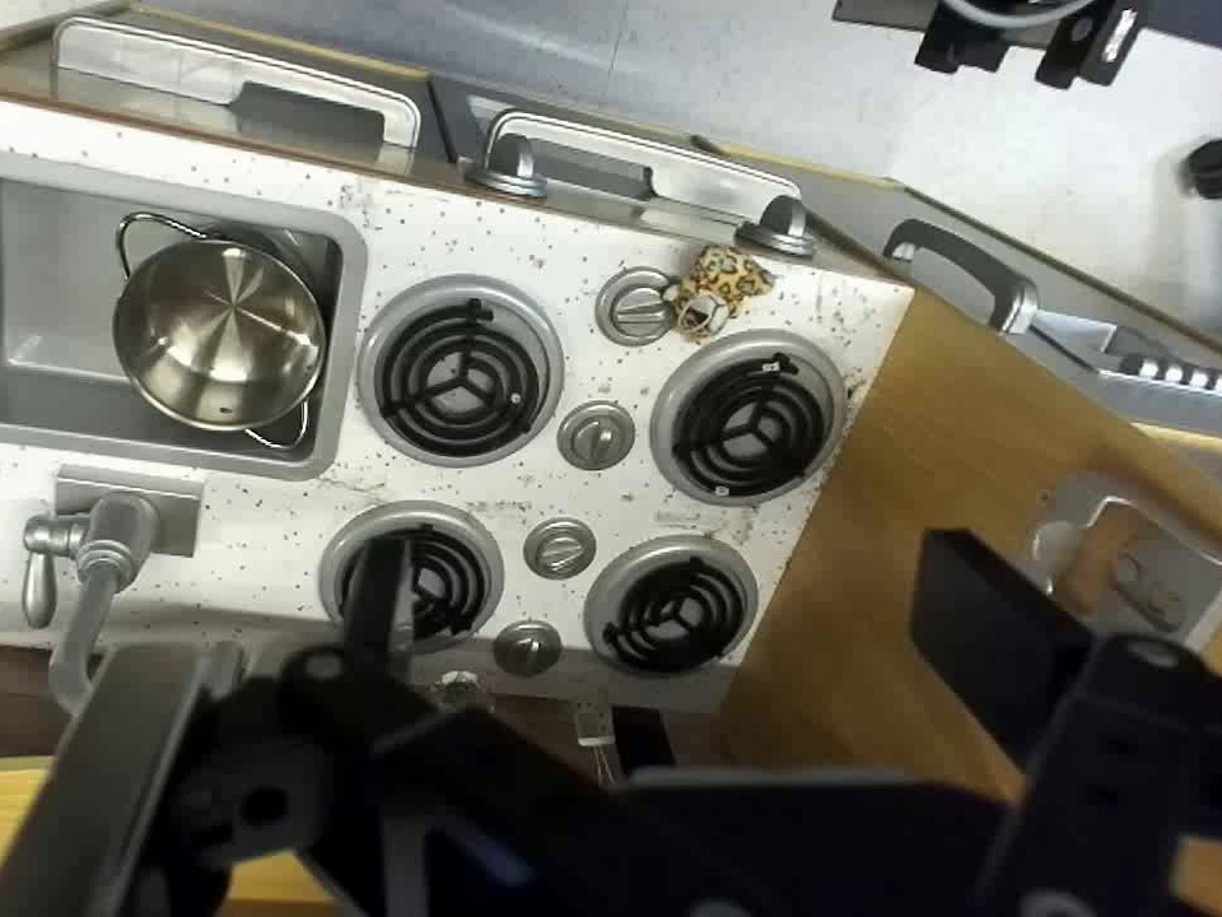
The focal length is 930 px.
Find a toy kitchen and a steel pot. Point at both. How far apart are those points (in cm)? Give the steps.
Toy kitchen: at (926, 447), depth ~ 58.4 cm
Steel pot: at (219, 336), depth ~ 59.1 cm
Offset in the image plane ~ 44.9 cm
Depth offset = 59.1 - 58.4 = 0.7 cm
Straight-line distance = sqrt(offset in the image plane**2 + depth offset**2) = sqrt(44.9**2 + 0.7**2) = 44.9 cm
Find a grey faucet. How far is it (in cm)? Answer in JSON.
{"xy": [106, 561], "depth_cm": 56.7}
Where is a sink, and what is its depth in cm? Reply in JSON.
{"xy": [50, 282], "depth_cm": 60.2}
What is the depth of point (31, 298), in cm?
60.5
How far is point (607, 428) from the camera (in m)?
0.632
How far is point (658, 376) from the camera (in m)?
0.619
